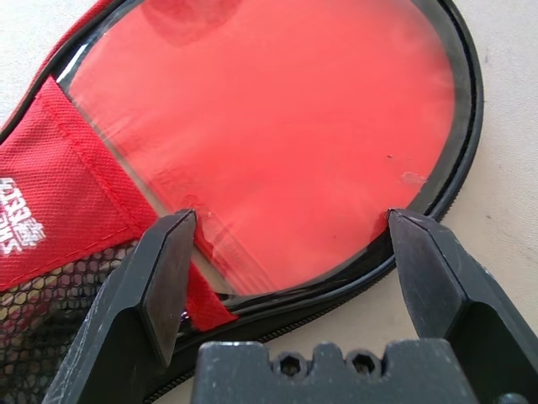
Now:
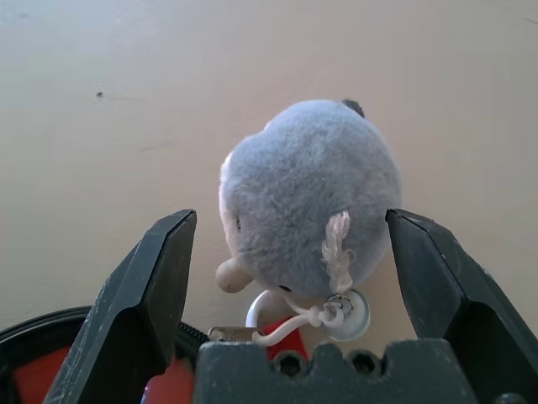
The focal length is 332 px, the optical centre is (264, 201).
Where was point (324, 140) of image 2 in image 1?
out of view
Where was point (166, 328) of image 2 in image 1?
on the gripper
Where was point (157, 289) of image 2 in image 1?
on the gripper
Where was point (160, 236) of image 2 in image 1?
on the gripper
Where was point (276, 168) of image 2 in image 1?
out of view
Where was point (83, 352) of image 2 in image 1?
on the gripper
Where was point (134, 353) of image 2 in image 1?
on the gripper
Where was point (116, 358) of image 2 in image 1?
on the gripper
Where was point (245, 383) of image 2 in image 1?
on the gripper
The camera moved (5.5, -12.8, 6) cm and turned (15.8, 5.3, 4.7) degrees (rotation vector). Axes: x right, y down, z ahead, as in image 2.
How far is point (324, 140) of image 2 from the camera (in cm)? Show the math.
Same point in image 1: out of view, so can't triangulate
Estimated depth ~ 11.6 cm
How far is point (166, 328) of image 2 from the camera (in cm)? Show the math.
Same point in image 1: it moves with the camera, so can't triangulate
Estimated depth ~ 8.5 cm
